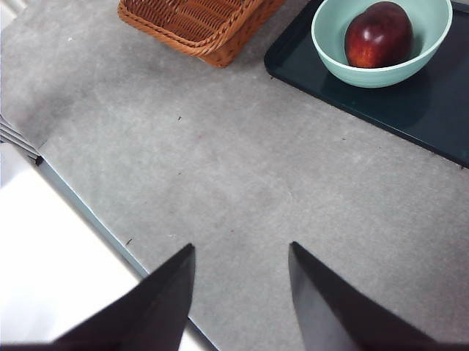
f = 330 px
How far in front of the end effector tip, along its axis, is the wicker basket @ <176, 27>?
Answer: 40.9 cm
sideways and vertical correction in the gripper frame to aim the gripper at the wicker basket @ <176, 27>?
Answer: left 8.9 cm; up 9.7 cm
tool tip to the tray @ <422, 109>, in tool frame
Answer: right 17.2 cm; up 1.6 cm; forward 21.2 cm
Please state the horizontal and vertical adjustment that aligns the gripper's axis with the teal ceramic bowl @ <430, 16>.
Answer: right 17.8 cm; up 9.9 cm
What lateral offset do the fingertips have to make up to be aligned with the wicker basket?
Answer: left 8.9 cm
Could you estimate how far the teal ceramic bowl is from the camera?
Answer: 31.0 cm
